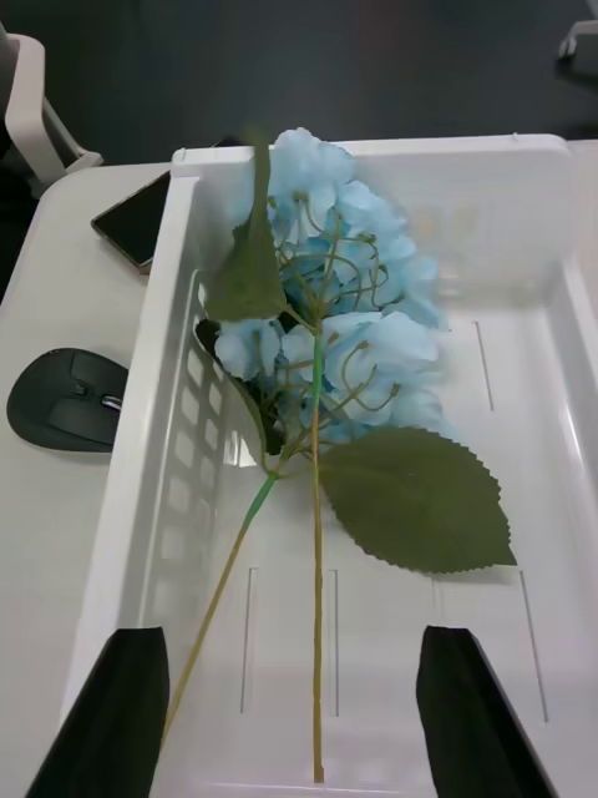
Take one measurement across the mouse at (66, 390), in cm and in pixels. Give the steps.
Real size ≈ 7.1 cm
Endpoints: (55, 449), (75, 350)
Apparent size = √((75 − 55)² + (449 − 350)²) = 101 px
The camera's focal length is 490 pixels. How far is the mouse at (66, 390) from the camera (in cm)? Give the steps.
Depth = focal length × real size / apparent size = 490 × 7.1 / 101 = 34.4 cm
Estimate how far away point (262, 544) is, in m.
0.30
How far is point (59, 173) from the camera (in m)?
0.71
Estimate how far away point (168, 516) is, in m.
0.24
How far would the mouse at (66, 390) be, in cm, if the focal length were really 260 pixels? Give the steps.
Depth = focal length × real size / apparent size = 260 × 7.1 / 101 = 18.3 cm
